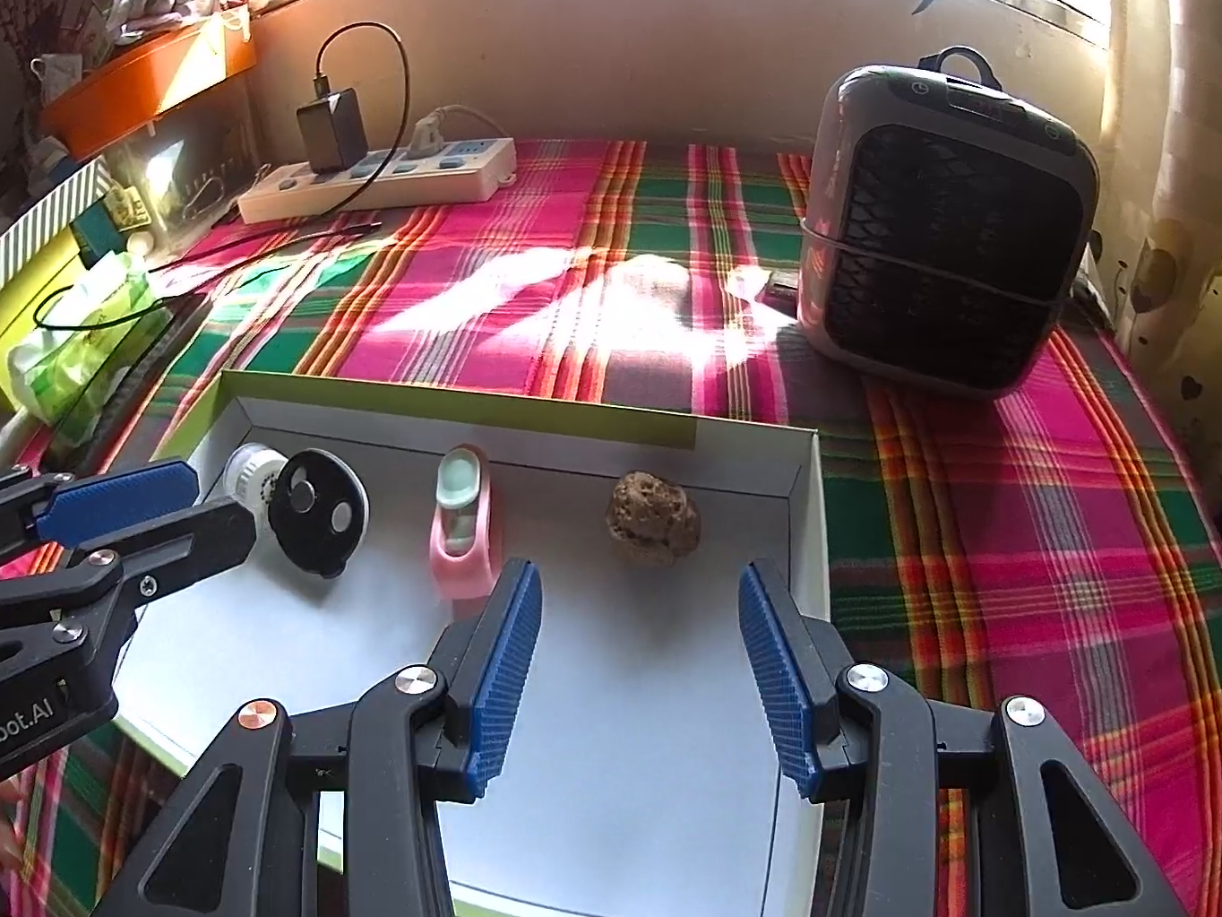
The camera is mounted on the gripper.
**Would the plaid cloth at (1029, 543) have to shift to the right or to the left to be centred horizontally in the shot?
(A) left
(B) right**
(A)

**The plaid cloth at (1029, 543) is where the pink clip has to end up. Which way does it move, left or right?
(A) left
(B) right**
(B)

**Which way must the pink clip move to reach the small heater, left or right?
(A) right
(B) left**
(A)

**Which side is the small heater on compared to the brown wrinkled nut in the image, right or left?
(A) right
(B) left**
(A)

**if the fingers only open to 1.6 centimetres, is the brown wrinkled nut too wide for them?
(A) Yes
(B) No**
(A)

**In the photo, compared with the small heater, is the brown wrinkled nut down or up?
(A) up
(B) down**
(B)

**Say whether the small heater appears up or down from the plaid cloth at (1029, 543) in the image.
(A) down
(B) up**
(B)

